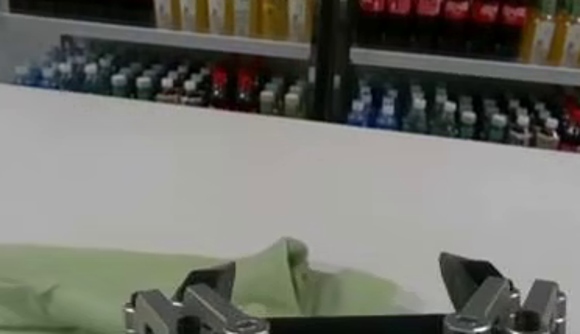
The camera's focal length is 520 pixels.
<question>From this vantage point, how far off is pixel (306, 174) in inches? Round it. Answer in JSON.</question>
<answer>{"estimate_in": 22}</answer>
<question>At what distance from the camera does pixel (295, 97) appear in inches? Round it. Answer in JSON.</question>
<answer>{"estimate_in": 57}</answer>
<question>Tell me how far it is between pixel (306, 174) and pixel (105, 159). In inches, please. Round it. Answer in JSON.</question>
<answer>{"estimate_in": 8}</answer>
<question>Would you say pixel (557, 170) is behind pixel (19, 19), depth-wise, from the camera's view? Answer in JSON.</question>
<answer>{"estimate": false}</answer>
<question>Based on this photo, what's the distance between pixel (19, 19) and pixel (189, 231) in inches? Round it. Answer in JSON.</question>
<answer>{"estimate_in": 51}</answer>
